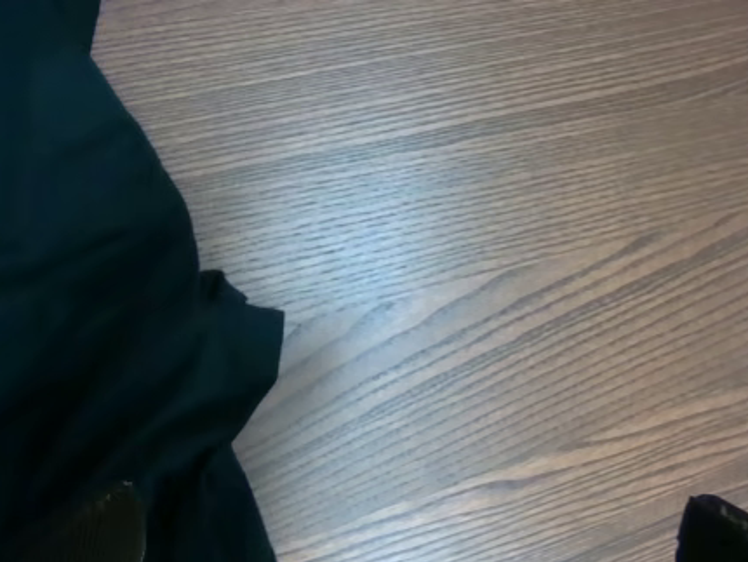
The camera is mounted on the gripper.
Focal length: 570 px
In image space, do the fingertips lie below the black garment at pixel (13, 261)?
Yes.

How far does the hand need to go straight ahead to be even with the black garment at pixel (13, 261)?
18.1 centimetres or so.

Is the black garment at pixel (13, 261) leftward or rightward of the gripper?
I'm going with left.

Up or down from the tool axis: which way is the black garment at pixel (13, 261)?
It's down in the gripper's frame.

